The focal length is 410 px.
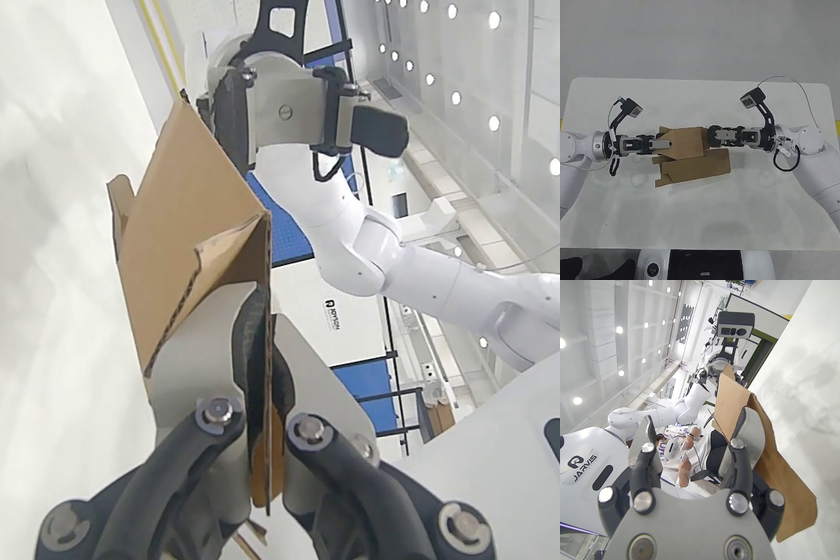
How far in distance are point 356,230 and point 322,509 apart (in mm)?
451

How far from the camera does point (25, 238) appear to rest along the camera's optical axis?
315mm

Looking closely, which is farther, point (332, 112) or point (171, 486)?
point (332, 112)

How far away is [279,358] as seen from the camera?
11.2 centimetres

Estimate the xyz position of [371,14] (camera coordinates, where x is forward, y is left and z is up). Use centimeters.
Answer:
(711.3, -151.7, 439.3)

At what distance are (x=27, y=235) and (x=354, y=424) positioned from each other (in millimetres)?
321

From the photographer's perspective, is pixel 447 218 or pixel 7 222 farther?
pixel 447 218

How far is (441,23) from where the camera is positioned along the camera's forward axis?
21.009ft

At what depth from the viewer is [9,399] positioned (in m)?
0.259

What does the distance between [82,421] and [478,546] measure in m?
0.339

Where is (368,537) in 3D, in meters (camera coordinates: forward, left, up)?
(0.064, -0.015, -0.043)

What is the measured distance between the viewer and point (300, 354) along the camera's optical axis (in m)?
0.112

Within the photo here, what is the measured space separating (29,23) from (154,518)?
0.469 m

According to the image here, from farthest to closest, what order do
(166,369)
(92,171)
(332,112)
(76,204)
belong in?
1. (92,171)
2. (76,204)
3. (332,112)
4. (166,369)

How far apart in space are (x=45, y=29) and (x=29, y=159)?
0.163 m

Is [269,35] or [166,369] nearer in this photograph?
[166,369]

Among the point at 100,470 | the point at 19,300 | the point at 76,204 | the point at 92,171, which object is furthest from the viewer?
the point at 92,171

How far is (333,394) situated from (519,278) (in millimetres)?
557

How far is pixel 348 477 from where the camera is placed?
0.074 metres

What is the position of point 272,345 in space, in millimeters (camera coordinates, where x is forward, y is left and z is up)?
(114, 2, -18)

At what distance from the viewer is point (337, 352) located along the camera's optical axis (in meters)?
4.023

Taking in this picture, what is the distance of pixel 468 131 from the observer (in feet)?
21.111

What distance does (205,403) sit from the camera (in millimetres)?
86
